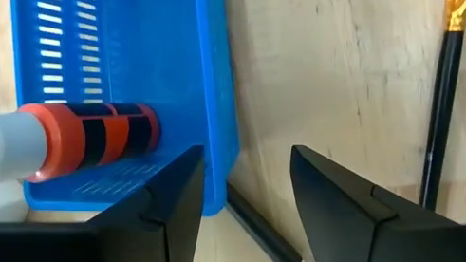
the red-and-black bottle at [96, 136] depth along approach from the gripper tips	3.1 cm
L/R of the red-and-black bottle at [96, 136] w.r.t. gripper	left
